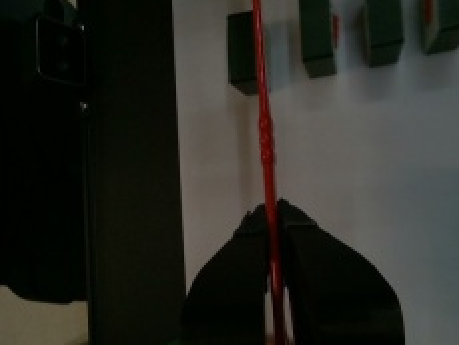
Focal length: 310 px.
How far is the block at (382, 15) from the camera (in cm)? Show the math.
Physical span ≈ 2.0 cm
Endpoints: (363, 17), (401, 14)
Span in pixels = √((401 − 363)² + (17 − 14)²) = 38 px
Distance = focal length × physical span / span in pixels = 310 × 2.0 / 38 = 16.3 cm
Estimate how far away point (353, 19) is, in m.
0.216
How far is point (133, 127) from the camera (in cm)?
27.1
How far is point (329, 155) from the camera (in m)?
0.220
